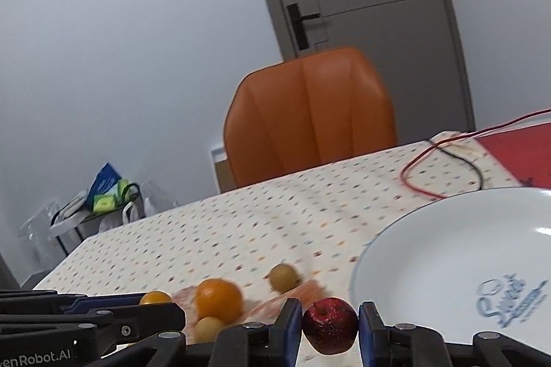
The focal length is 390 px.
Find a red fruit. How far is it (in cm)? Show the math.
Pixel: (328, 322)
Edges: (309, 341), (353, 310)
Size in the image = sqrt((353 - 309)**2 + (341 - 310)**2) = 54 px
Actual size ~ 1.9 cm
Depth = focal length * actual size / size in the image = 390 * 1.9 / 54 = 13.7 cm
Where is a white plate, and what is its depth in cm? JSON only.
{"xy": [545, 268], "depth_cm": 26.1}
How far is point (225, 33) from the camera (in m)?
1.74
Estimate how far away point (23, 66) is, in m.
1.67
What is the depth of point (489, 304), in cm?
25.2
